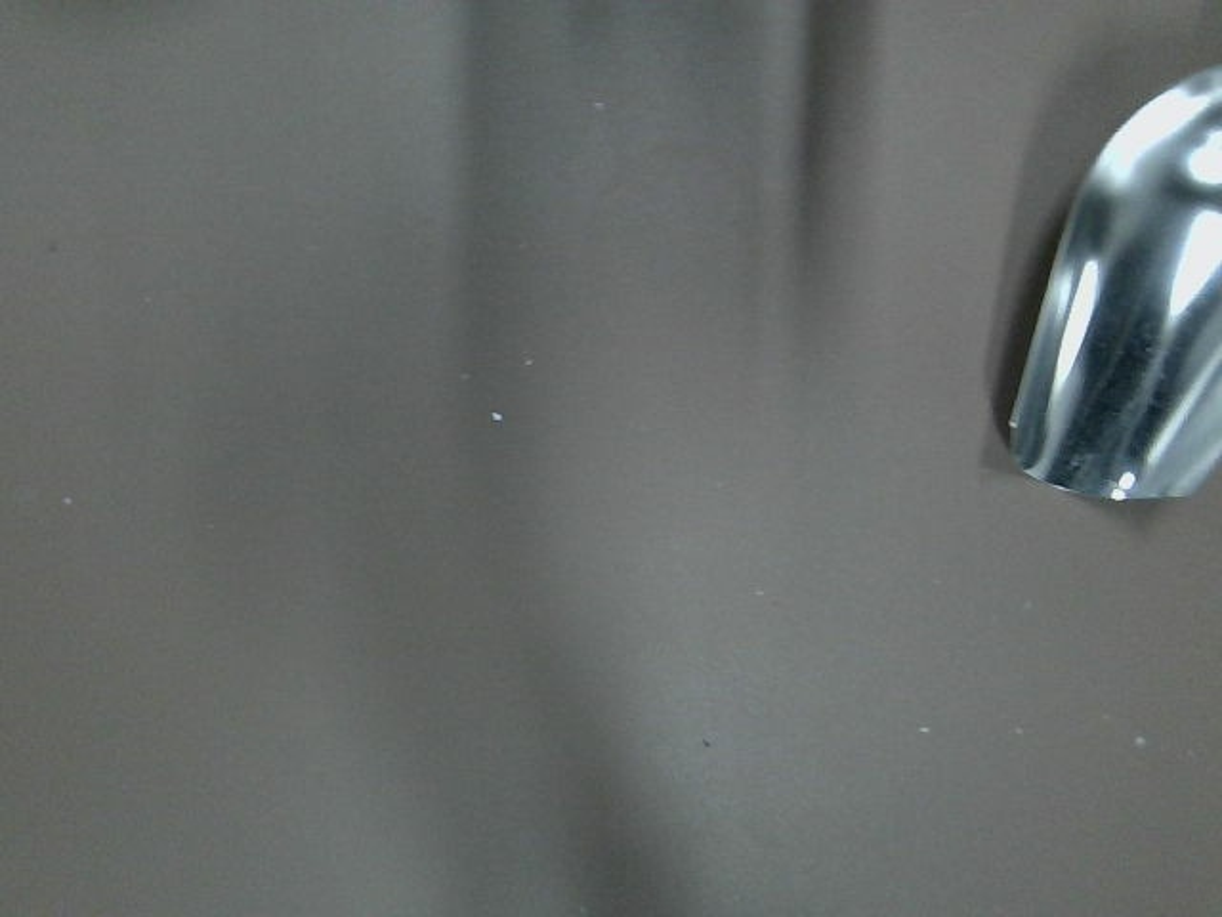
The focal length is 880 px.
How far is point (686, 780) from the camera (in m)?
0.34
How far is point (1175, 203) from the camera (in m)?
0.29
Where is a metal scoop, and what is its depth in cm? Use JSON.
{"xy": [1117, 405], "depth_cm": 31.0}
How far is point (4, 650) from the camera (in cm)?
34.0
